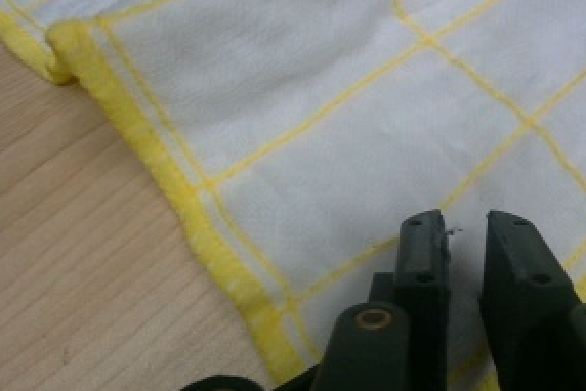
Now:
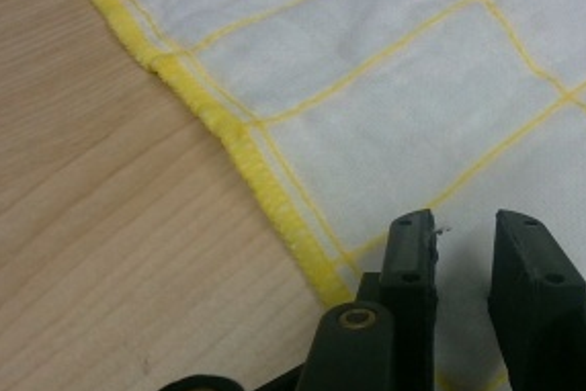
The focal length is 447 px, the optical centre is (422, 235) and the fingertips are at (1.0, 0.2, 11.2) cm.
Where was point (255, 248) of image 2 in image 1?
[178, 236]
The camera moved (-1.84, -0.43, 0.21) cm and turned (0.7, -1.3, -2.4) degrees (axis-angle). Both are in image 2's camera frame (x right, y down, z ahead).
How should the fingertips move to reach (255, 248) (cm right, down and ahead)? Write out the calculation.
In image 1: (178, 236)
Lens distortion: small
Corrected for the turn = (178, 236) rotated by (-0.7, 1.3, 2.4) degrees = (191, 232)
Parallax in x = 191 − 255 = -64 px
Pixels from centre = 191 − 422 = -231 px
Depth = (focal length × move right − pixels from centre × move ahead) ÷ parallax = (447 × (-1.84) − (-231) × 0.21) ÷ (-64) = (-822.48 − (-48.51)) ÷ (-64) = -773.97 ÷ (-64) = 12.1 cm
Right of the camera = (x − centre x) × depth ÷ focal length = (255 − 422) × 12.1 ÷ 447 = -4.5 cm
Down from the camera = (y − centre y) × depth ÷ focal length = (248 − 235) × 12.1 ÷ 447 = 0.4 cm
Offset = (right, down, depth) − fingertips = (-4.5, 0.4, 12.1) − (1.0, 0.2, 11.2) = (-5.5, 0.2, 0.9) cm
If I closed now, would that point be between the fingertips? no
